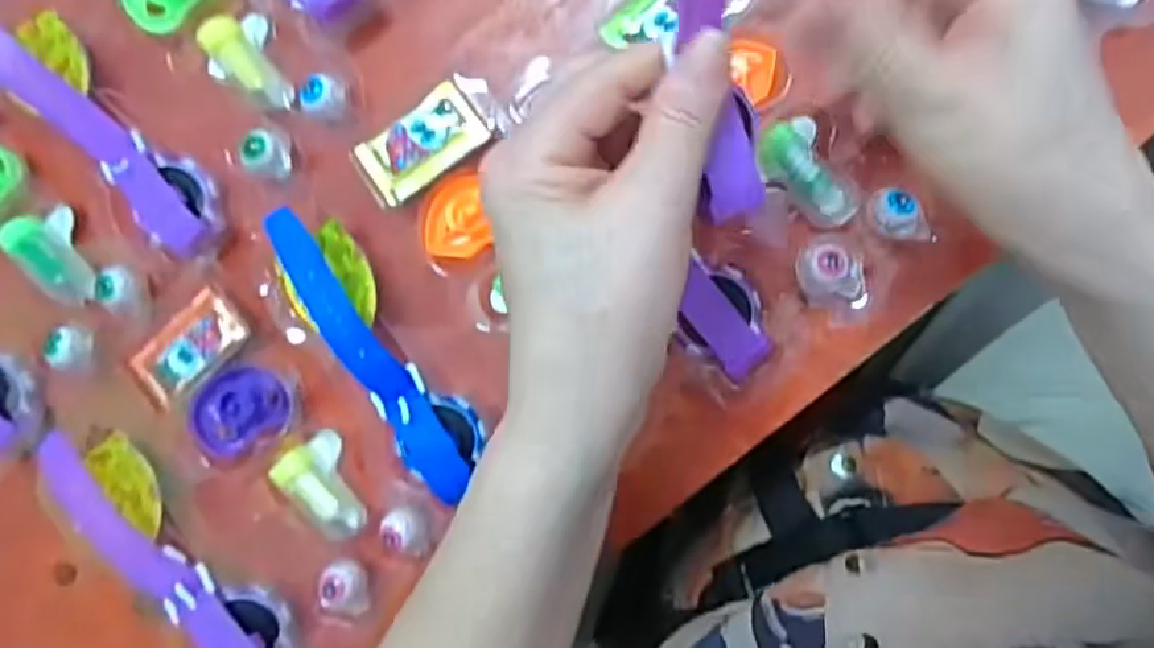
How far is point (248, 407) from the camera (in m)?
0.364
